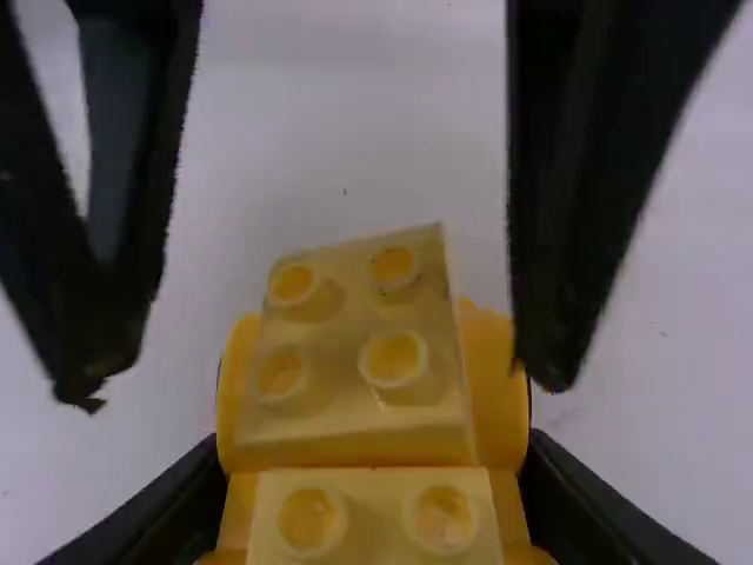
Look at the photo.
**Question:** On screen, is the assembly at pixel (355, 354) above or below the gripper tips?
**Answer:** above

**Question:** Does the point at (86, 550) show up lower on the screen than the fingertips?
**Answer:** yes

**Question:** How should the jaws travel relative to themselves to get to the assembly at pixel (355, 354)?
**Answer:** 4 millimeters to the left, 32 millimeters up, 11 millimeters back

